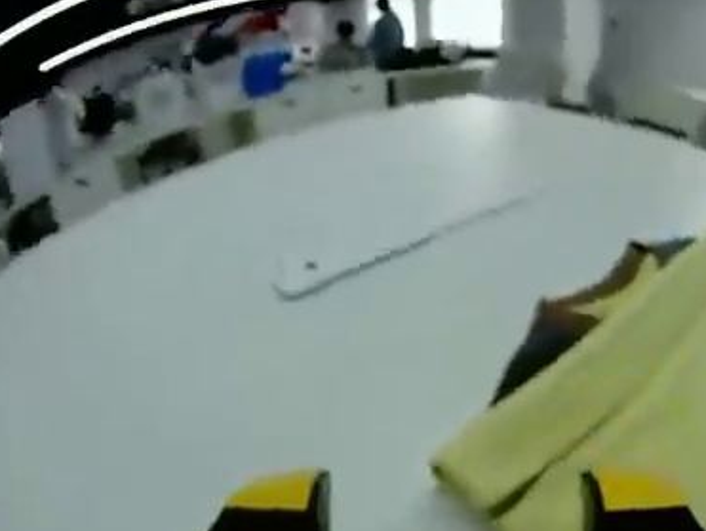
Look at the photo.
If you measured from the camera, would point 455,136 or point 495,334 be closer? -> point 495,334
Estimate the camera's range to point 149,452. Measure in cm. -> 19
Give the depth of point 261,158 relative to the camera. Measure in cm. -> 69
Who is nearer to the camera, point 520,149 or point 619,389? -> point 619,389
